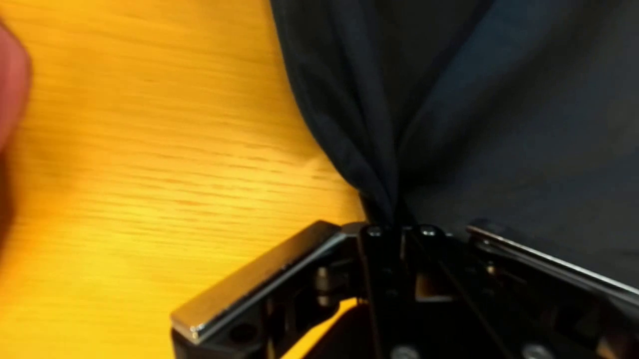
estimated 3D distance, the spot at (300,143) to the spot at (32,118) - 116 mm
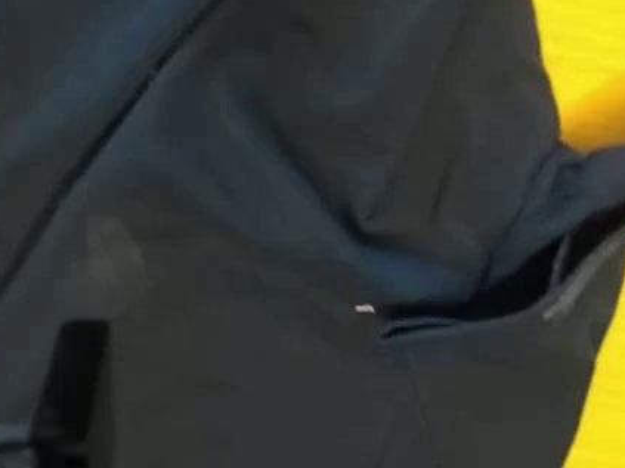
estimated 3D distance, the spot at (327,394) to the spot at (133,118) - 114 mm
